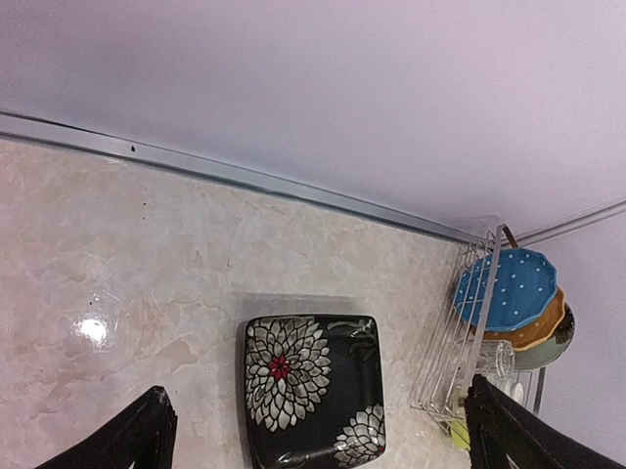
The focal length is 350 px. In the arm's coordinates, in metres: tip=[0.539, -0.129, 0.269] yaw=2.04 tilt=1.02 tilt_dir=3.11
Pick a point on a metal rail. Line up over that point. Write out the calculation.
Metal rail: pixel (245, 178)
Spot straight below the gripper: (150, 375)
Error right in the picture ≈ 0.091 m
Error up in the picture ≈ 0.242 m
Picture right, in the arm's axes = (cos(yaw), sin(yaw)) = (cos(2.04), sin(2.04)) = (-0.452, 0.892)
Picture up, in the arm's axes = (-sin(yaw), cos(yaw)) = (-0.892, -0.452)
Move = error right × picture right + error up × picture up = 0.091 × (-0.452, 0.892) + 0.242 × (-0.892, -0.452) = (-0.257, -0.028) m
New position = tip + move = (0.539, -0.129) + (-0.257, -0.028) = (0.282, -0.157) m
Distance to move = √((-0.257)² + (-0.028)²) = 0.259 m
Lined up already (within 0.02 m)? 0.259 ≥ 0.02, so no
